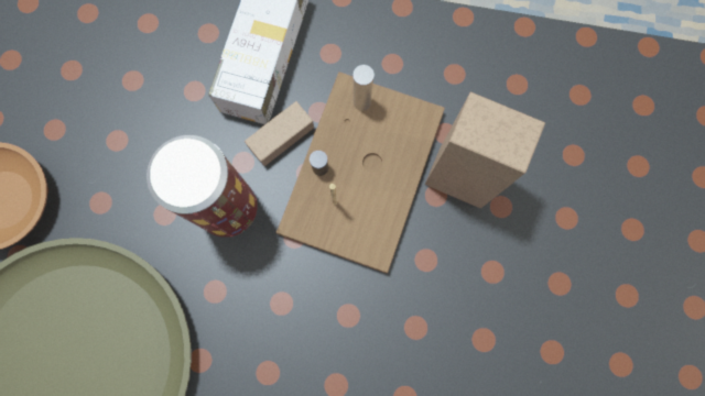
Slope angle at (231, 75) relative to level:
0 degrees
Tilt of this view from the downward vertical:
11 degrees
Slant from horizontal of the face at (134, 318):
0 degrees
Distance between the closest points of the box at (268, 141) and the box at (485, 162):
0.111 m
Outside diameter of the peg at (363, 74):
0.016 m
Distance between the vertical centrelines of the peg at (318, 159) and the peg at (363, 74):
0.070 m
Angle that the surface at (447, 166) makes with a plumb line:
0 degrees
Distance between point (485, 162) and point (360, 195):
0.138 m
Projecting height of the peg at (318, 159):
0.030 m
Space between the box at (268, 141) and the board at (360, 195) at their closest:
0.004 m
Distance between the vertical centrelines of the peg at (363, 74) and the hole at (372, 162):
0.056 m
